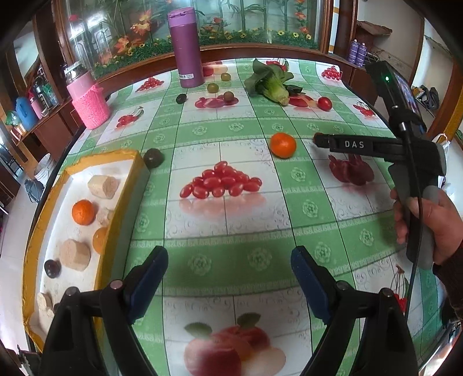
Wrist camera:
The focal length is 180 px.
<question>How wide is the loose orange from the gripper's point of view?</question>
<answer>approximately 0.036 m</answer>
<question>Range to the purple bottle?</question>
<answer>approximately 0.288 m</answer>
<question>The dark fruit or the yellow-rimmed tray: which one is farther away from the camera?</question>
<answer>the dark fruit</answer>
